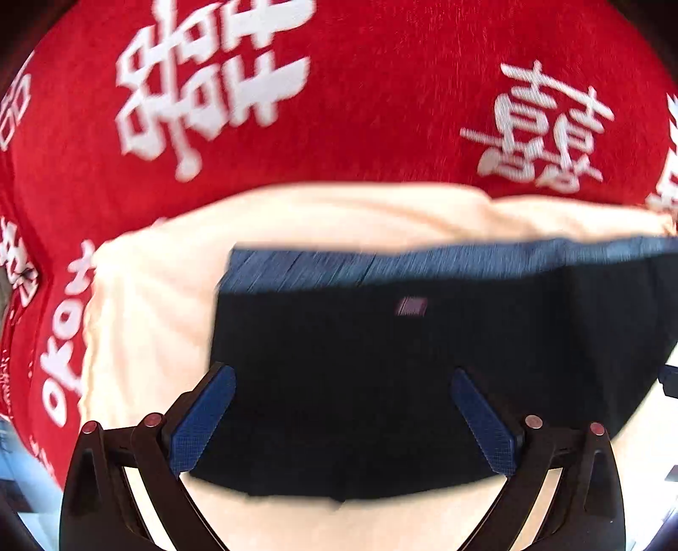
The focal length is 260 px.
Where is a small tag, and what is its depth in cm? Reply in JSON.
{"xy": [410, 306], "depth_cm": 18.3}
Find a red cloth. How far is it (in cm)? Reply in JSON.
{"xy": [382, 106], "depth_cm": 18.5}
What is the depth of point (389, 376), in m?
0.159
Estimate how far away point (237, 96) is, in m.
0.170
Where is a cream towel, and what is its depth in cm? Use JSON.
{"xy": [161, 297], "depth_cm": 22.5}
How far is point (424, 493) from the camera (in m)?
0.130
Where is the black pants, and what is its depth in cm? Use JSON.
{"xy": [382, 382], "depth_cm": 15.8}
